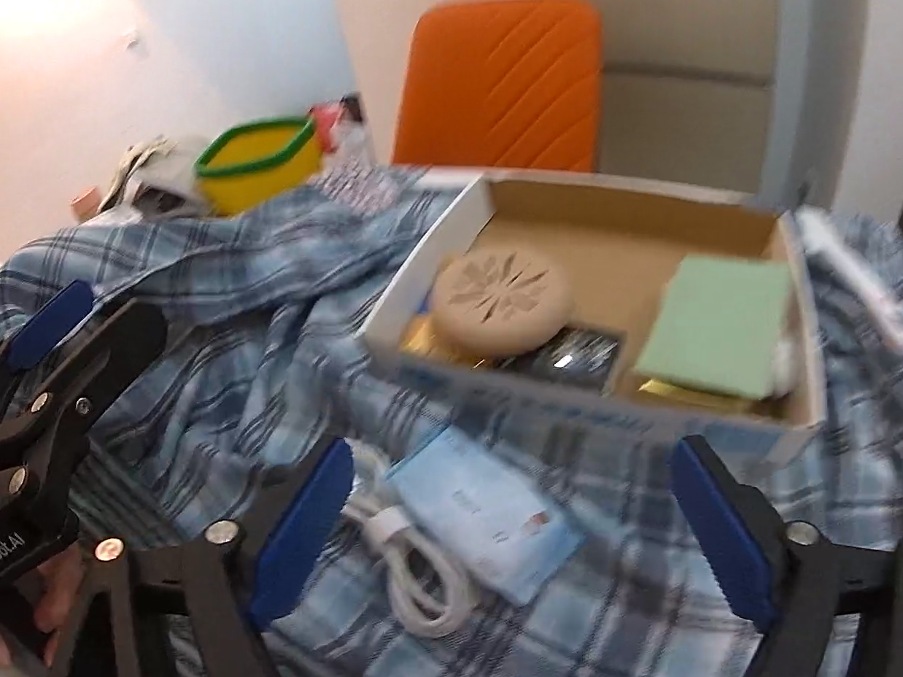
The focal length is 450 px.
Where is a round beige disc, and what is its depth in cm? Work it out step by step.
Pixel: (505, 299)
Endpoints: (430, 313), (572, 291)
Size in the image = sqrt((572 - 430)^2 + (313 - 291)^2) = 144 px
Real size ≈ 8.0 cm
Distance = focal length * real size / size in the image = 450 * 8.0 / 144 = 25.0 cm
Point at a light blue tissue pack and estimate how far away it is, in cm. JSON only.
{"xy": [487, 514], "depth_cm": 17.3}
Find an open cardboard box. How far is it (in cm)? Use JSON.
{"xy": [797, 430], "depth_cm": 16.9}
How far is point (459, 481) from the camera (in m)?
0.19
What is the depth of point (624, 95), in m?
0.91
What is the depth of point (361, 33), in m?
1.42
